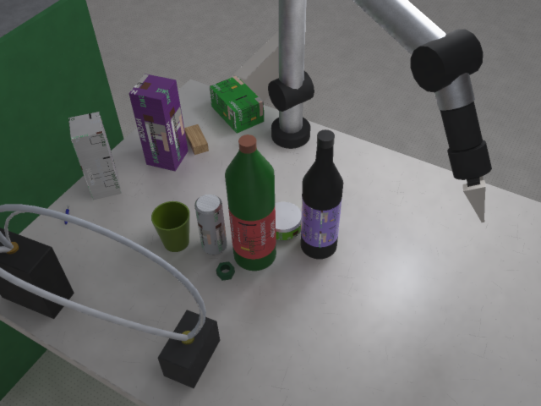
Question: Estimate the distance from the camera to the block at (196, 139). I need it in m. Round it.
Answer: 1.4 metres

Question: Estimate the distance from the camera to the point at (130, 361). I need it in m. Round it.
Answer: 1.1 metres

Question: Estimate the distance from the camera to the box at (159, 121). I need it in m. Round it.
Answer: 1.3 metres

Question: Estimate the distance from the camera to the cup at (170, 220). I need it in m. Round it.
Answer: 1.2 metres

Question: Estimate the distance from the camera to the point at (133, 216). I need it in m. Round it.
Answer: 1.3 metres

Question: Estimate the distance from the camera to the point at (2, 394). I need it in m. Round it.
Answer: 2.0 metres

